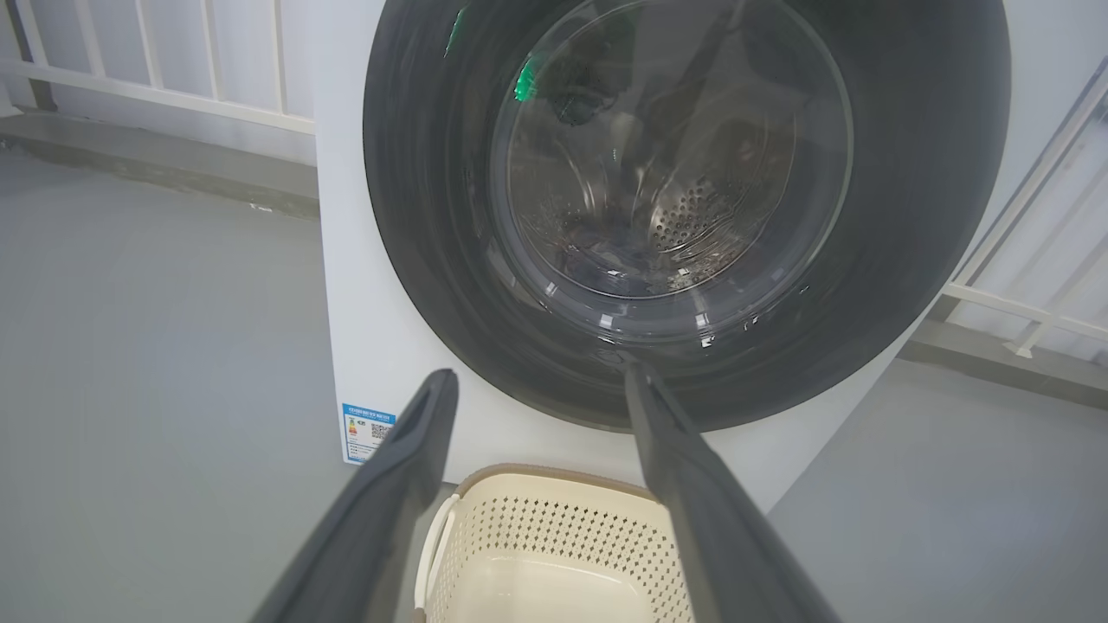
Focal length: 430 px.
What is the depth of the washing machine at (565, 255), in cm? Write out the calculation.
Real size ≈ 54.1 cm
Endpoints: (325, 255), (963, 255)
Apparent size = 963 − 325 = 638 px
Distance = focal length × real size / apparent size = 430 × 54.1 / 638 = 36.5 cm
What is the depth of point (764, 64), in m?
0.321
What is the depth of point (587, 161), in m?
0.388
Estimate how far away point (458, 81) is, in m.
0.325
